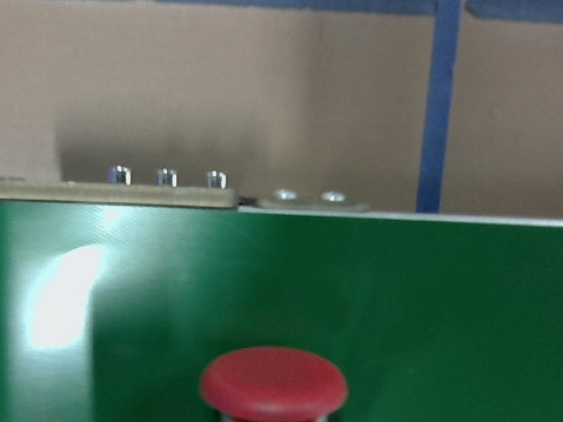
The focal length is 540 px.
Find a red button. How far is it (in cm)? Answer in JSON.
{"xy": [282, 387], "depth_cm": 14.0}
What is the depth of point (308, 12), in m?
0.216
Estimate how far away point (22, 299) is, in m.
0.162
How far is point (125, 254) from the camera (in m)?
0.160
